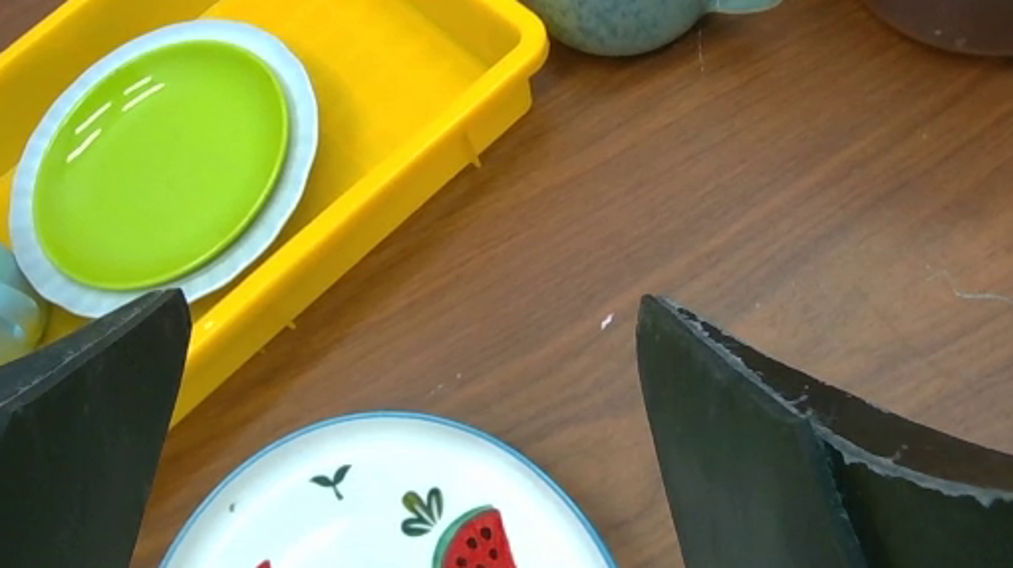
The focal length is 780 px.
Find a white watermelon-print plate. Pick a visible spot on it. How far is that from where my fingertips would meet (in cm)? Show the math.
Where the fingertips would meet: at (408, 313), depth ≈ 14.8 cm
White watermelon-print plate: at (380, 535), depth ≈ 32.0 cm
Forward = object depth - fingertip depth = 32.0 - 14.8 = 17.2 cm
Right of the fingertips ≈ -2.1 cm
Down from the fingertips ≈ 12.1 cm
Total distance = √(forward² + right² + down²) = √(17.2² + (-2.1)² + 12.1²) = 21.1 cm
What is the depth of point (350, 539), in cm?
32.2
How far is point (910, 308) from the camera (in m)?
0.330
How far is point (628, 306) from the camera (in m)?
0.360
